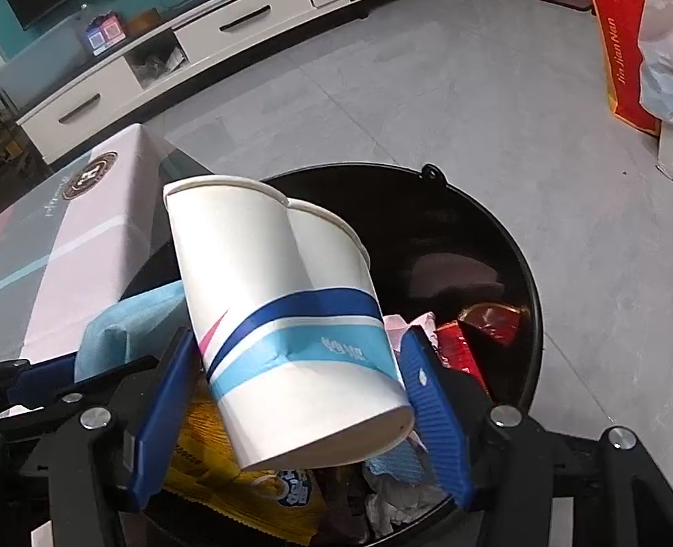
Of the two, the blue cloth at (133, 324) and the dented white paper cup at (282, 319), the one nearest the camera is the dented white paper cup.
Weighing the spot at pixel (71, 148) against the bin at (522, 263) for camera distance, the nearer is the bin at (522, 263).
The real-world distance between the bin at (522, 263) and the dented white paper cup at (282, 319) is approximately 0.113 meters.
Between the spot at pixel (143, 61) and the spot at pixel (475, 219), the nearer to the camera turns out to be the spot at pixel (475, 219).
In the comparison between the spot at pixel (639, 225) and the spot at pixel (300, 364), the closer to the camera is the spot at pixel (300, 364).
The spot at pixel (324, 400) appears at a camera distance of 0.094 meters.
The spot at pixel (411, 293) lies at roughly 0.300 meters from the camera.
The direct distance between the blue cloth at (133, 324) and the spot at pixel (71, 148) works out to 1.918 meters.
